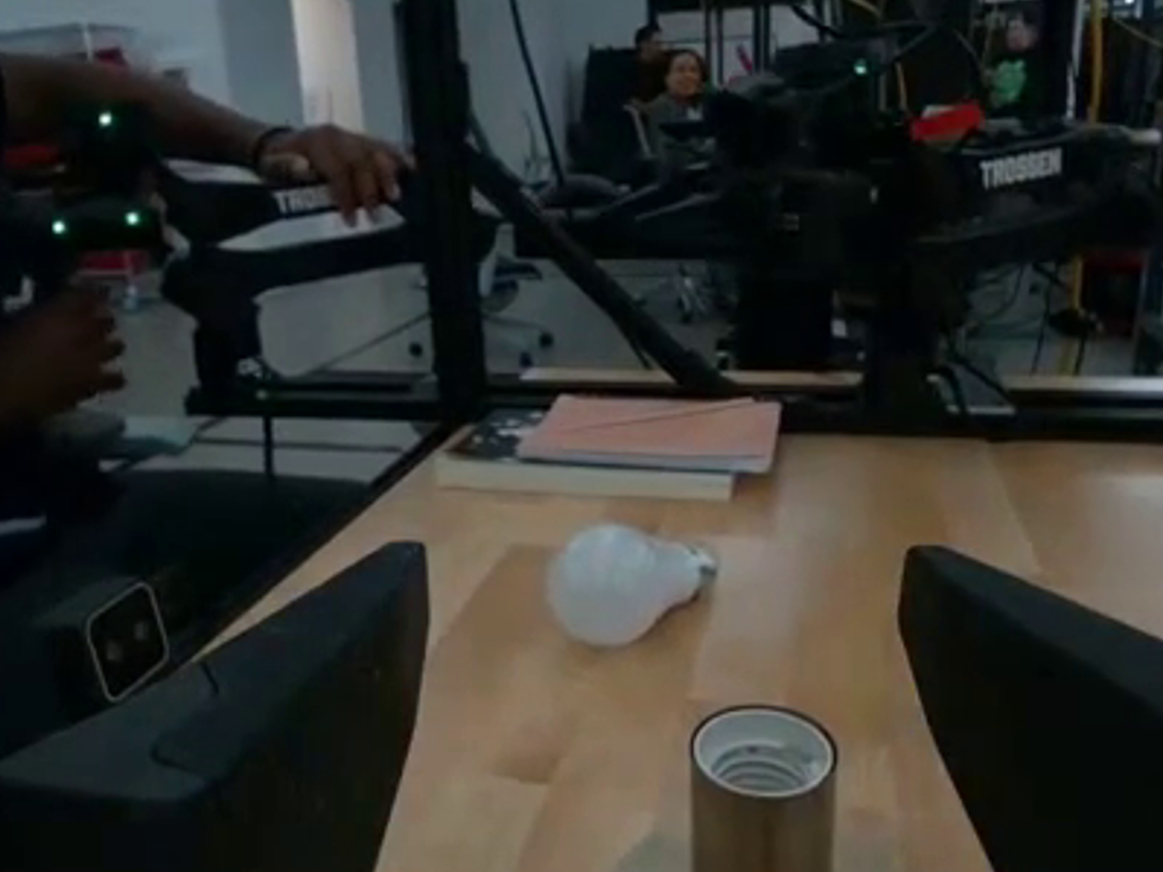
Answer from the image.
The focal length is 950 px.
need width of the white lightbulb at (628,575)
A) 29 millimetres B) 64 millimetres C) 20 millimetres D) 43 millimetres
B)
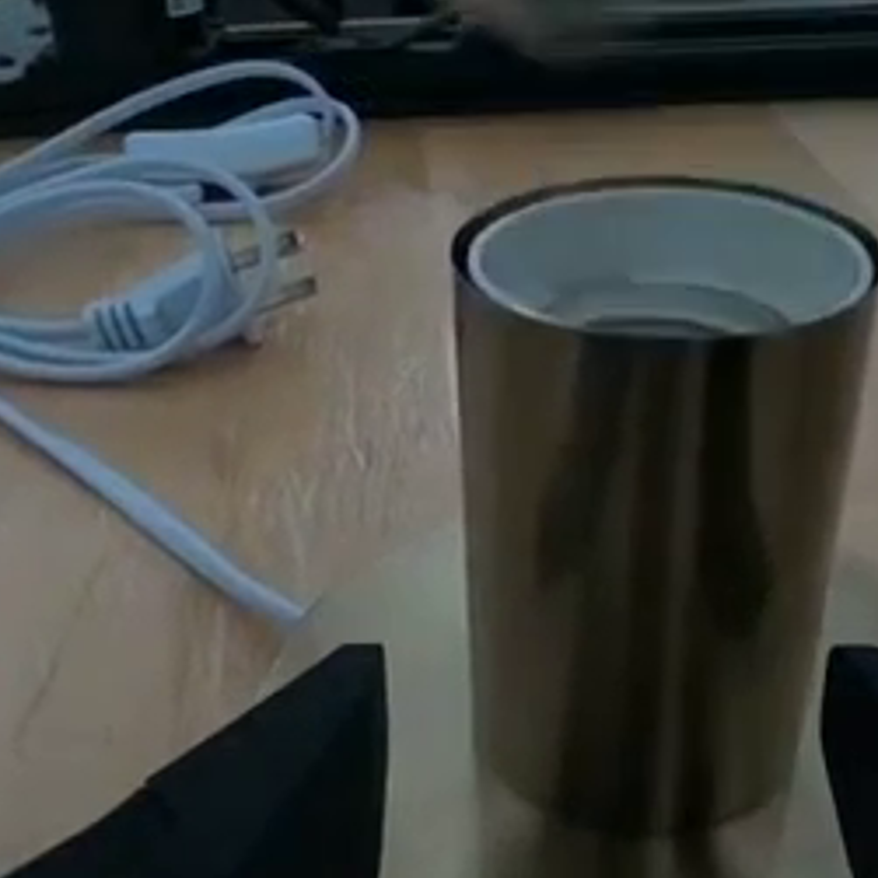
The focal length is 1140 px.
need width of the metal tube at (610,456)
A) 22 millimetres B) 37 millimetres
B)
